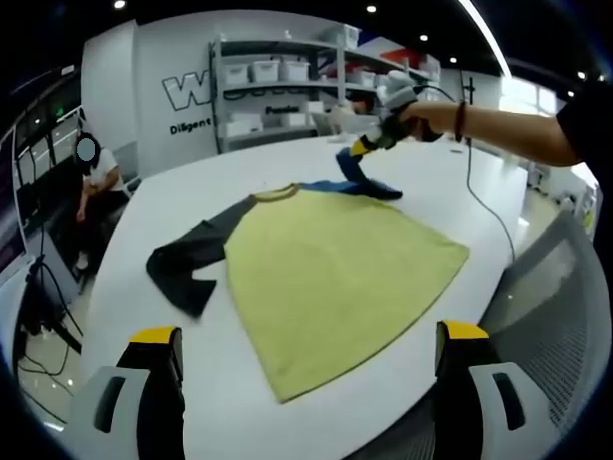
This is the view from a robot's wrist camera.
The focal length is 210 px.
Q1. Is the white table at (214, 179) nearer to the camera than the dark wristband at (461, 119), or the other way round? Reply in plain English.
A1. The nearer to the camera, of the dark wristband at (461, 119) and the white table at (214, 179), is the dark wristband.

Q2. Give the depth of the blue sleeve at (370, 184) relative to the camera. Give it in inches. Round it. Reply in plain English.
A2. The blue sleeve at (370, 184) has a depth from the camera of 19 inches.

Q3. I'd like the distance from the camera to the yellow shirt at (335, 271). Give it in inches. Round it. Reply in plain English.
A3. From the lens, the yellow shirt at (335, 271) is about 12 inches away.

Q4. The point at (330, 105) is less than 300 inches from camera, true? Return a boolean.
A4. True

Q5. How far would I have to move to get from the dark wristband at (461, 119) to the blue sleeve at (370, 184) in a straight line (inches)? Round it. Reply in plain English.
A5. Measured in 3D, the distance from the dark wristband at (461, 119) to the blue sleeve at (370, 184) is 11 inches.

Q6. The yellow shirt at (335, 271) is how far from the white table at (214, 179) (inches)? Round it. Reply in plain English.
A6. The 3D distance between the white table at (214, 179) and the yellow shirt at (335, 271) comes to 22 inches.

